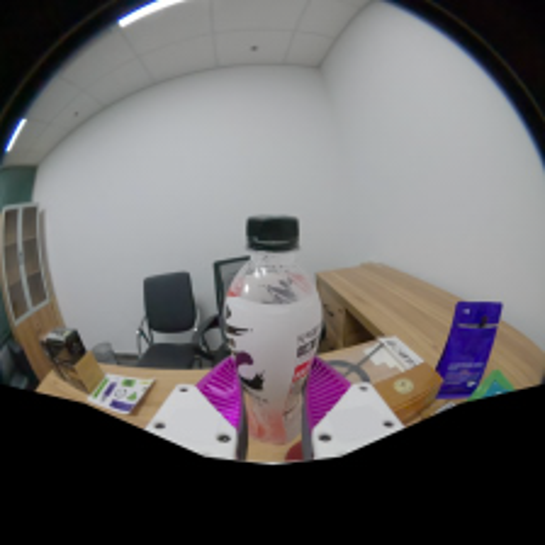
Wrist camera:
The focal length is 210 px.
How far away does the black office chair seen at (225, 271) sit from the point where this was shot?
about 1.182 meters
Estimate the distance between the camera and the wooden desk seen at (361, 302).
about 0.758 meters
